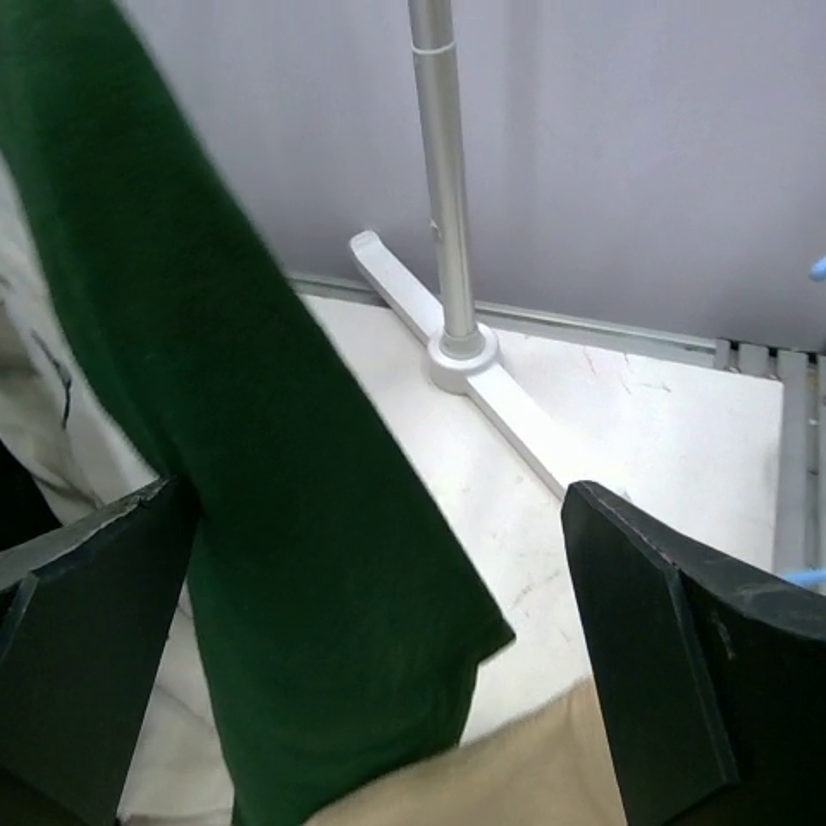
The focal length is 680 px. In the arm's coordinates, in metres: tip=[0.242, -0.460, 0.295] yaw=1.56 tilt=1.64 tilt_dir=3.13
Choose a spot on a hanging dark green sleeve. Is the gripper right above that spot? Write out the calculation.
Hanging dark green sleeve: at (295, 518)
Going straight down, the gripper lands at: (439, 816)
Error right in the picture ~ -0.019 m
Error up in the picture ~ -0.002 m
Picture right, in the arm's axes = (cos(yaw), sin(yaw)) = (cos(1.56), sin(1.56)) = (0.011, 1.000)
Picture up, in the arm's axes = (-sin(yaw), cos(yaw)) = (-1.000, 0.011)
Move = error right * picture right + error up * picture up = -0.019 * (0.011, 1.000) + (-0.002) * (-1.000, 0.011) = (0.002, -0.019) m
New position = tip + move = (0.242, -0.460) + (0.002, -0.019) = (0.244, -0.479) m
Length of the move = sqrt(0.002**2 + (-0.019)**2) = 0.019 m
Lined up (within 0.02 m)? 0.019 < 0.02, so yes
